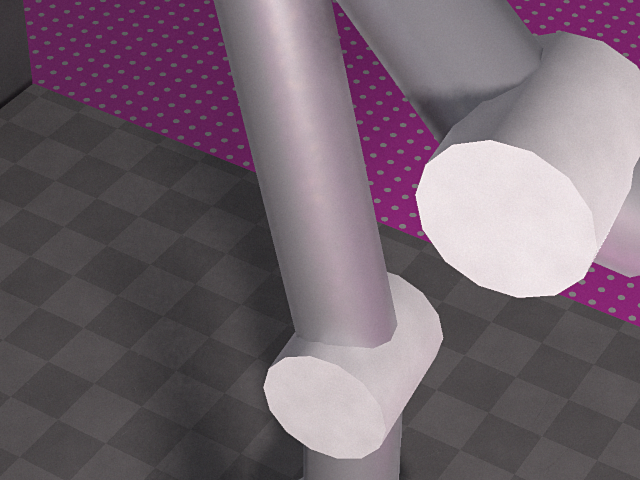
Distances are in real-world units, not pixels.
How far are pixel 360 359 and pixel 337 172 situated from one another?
0.441 feet

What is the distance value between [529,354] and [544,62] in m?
0.673

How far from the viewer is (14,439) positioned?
139.7 cm

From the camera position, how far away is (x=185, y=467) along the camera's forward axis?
137.7 centimetres

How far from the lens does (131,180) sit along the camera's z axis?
5.392 ft

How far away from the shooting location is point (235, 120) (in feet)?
9.571

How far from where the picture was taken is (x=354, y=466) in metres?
1.205

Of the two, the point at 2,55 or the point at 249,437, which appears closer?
the point at 249,437

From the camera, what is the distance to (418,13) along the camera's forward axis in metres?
0.837

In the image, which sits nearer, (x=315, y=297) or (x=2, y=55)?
(x=315, y=297)

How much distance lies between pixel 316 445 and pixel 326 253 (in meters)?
0.154

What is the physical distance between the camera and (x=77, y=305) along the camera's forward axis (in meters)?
1.515

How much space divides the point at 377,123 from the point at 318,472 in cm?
172.9

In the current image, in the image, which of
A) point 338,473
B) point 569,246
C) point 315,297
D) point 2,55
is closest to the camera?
point 569,246

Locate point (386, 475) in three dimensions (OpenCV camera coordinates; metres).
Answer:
(0.045, 0.161, 1.225)

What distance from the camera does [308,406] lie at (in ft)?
3.809

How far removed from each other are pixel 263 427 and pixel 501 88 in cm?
64.2

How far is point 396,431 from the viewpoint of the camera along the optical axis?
3.961ft

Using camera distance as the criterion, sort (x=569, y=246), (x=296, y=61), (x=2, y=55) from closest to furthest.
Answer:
(x=569, y=246), (x=296, y=61), (x=2, y=55)

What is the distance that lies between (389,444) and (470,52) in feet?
1.451

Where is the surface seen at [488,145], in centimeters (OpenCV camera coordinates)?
(7.4, -4.1, 78.6)

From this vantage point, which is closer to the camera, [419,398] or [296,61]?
[296,61]

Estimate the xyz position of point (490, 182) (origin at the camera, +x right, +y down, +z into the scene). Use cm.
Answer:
(7.6, -2.6, 79.9)
